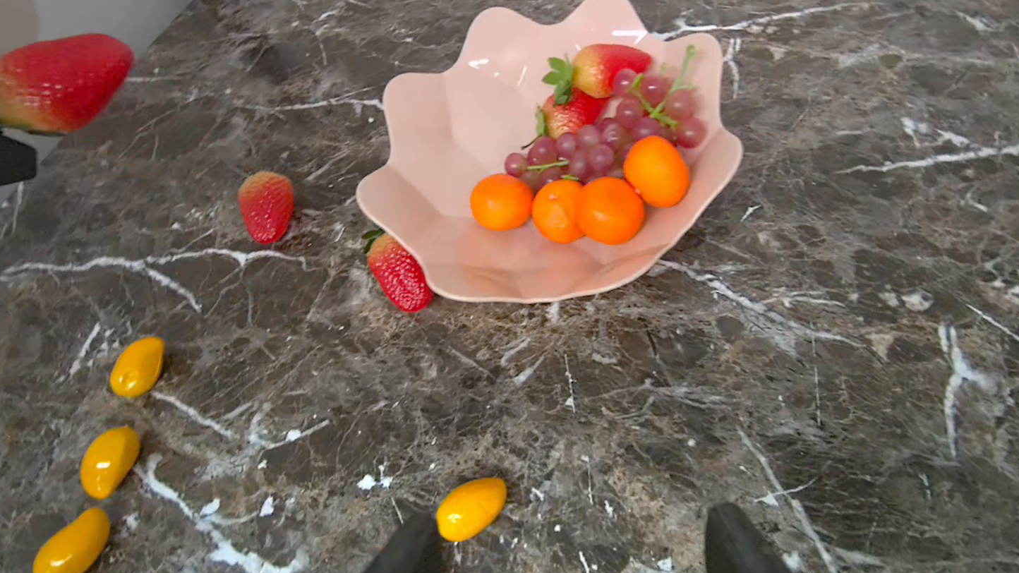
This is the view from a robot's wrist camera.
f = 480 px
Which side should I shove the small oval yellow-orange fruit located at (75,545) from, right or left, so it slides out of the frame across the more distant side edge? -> left
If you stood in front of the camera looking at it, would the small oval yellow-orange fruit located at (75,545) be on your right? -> yes
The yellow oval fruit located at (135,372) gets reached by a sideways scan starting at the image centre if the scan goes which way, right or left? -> left
